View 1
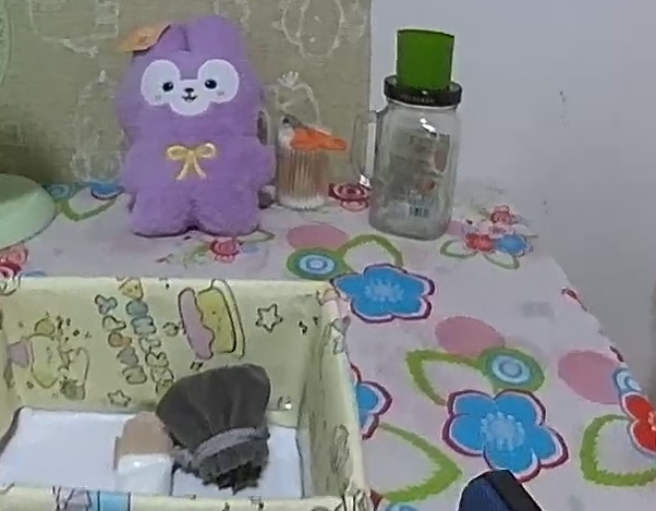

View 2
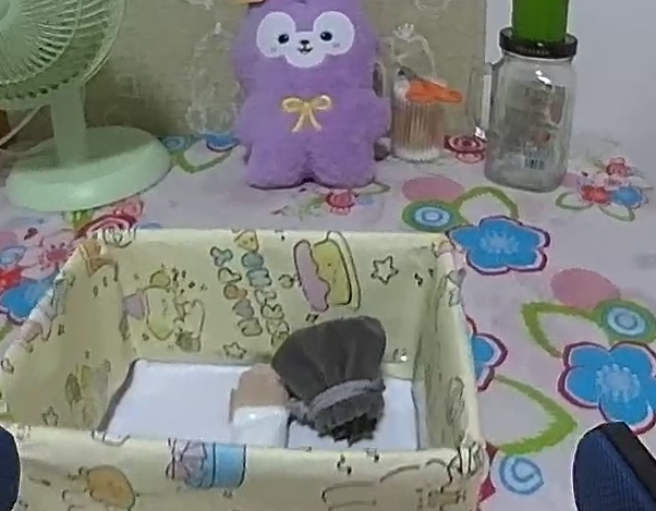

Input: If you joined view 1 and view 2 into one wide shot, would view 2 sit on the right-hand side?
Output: no
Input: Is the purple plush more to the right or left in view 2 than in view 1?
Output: right
